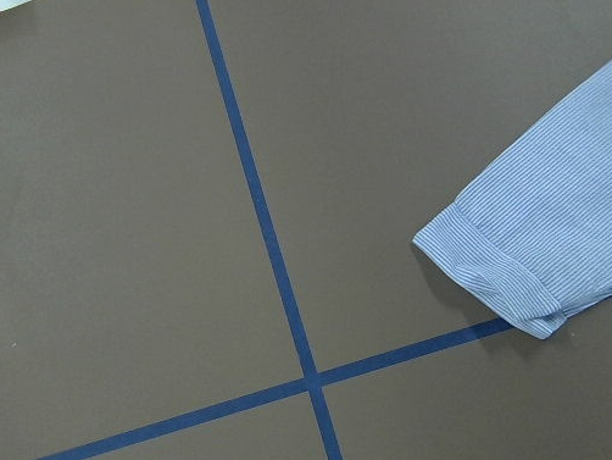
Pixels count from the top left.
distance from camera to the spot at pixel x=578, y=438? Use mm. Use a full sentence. The distance between the lens and the spot at pixel x=578, y=438 is 386 mm.
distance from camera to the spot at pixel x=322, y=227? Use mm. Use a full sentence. The distance between the lens and the spot at pixel x=322, y=227 is 440 mm.
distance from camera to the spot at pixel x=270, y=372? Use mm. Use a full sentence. The distance between the lens and the spot at pixel x=270, y=372 is 415 mm.
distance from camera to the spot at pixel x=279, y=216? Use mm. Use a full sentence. The distance between the lens and the spot at pixel x=279, y=216 is 445 mm.
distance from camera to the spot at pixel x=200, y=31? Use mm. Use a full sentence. The distance between the lens and the spot at pixel x=200, y=31 is 495 mm.
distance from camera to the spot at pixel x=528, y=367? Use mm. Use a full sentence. The distance between the lens and the spot at pixel x=528, y=367 is 401 mm.
